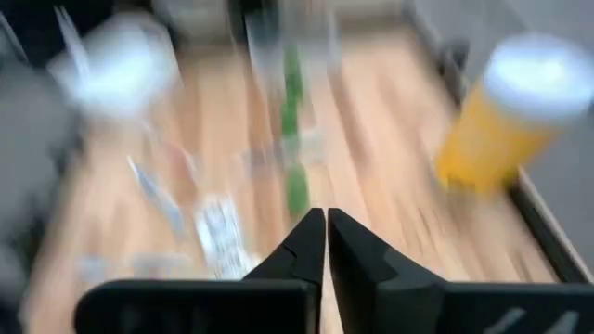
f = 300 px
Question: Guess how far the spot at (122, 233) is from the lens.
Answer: 455 millimetres

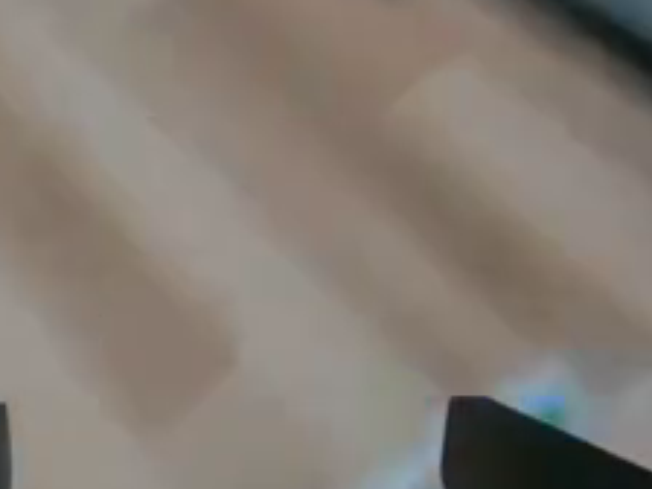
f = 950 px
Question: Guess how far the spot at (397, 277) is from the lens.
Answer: 270 millimetres

